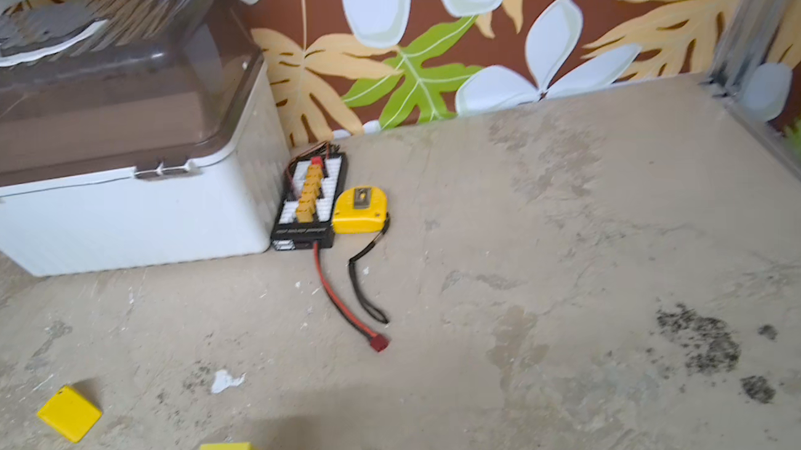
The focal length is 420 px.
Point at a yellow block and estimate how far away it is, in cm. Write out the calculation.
Position in the image: (66, 410)
Edge pixels: (50, 398), (89, 429)
Apparent size = √((89 - 50)² + (429 - 398)²) = 50 px
Physical size ≈ 4.2 cm
Distance from the camera = focal length × physical size / apparent size = 420 × 4.2 / 50 = 35.3 cm
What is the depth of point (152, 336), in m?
0.42
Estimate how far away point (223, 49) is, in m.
0.38
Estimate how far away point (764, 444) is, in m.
0.27
